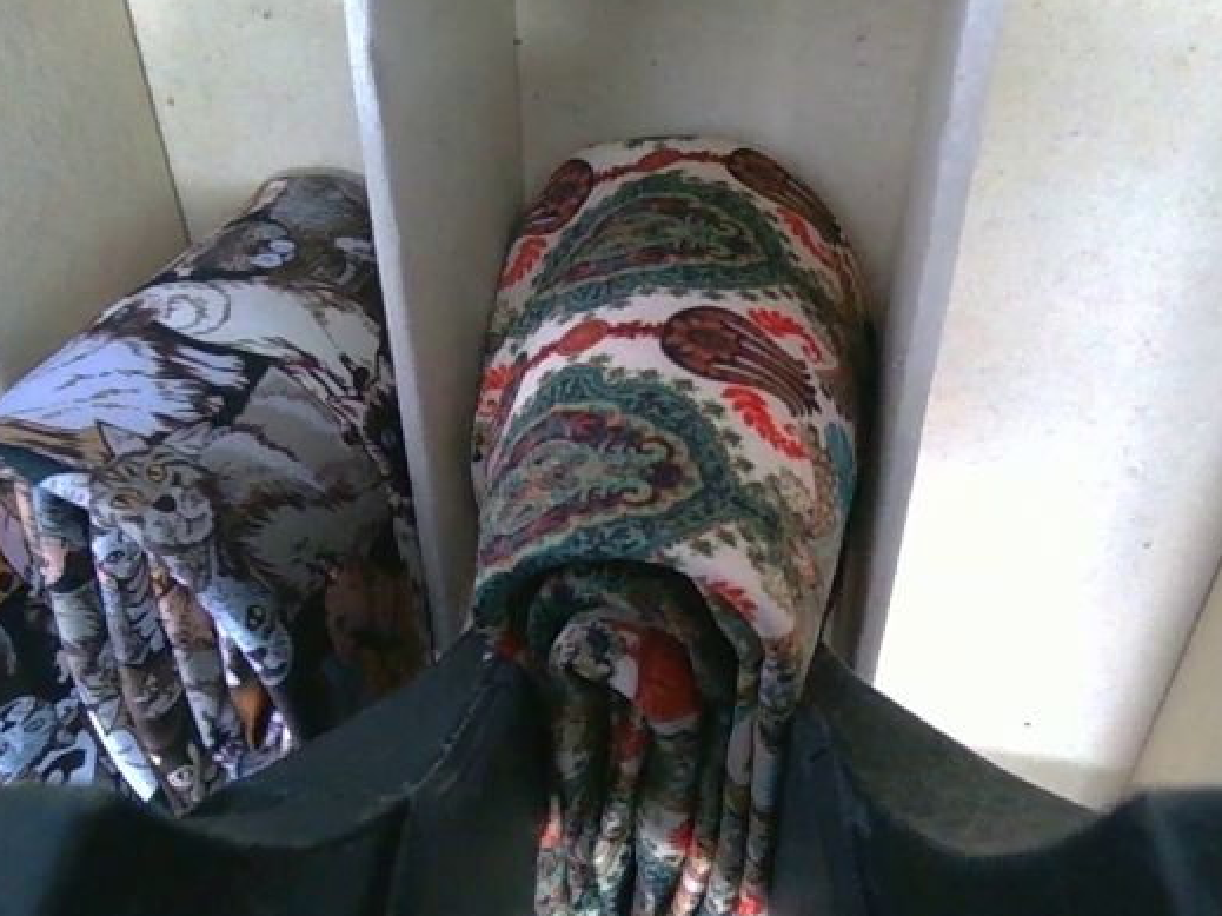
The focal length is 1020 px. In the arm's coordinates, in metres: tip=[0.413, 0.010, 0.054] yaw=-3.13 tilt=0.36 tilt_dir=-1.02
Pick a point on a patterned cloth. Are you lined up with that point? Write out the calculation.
Patterned cloth: pixel (679, 328)
Where the gripper would land: (648, 611)
Error right in the image ~ 0.007 m
Error up in the image ~ 0.049 m
Image right, in the arm's axes = (cos(yaw), sin(yaw)) = (cos(-3.13), sin(-3.13)) = (-1.000, -0.012)
Image up, in the arm's axes = (-sin(yaw), cos(yaw)) = (0.012, -1.000)
Move = error right * image right + error up * image up = 0.007 * (-1.000, -0.012) + 0.049 * (0.012, -1.000) = (-0.006, -0.049) m
Goal = tip + move = (0.413, 0.010) + (-0.006, -0.049) = (0.407, -0.039) m
Length of the move = sqrt((-0.006)**2 + (-0.049)**2) = 0.049 m
Lined up (within 0.02 m)? 0.049 >= 0.02, so no
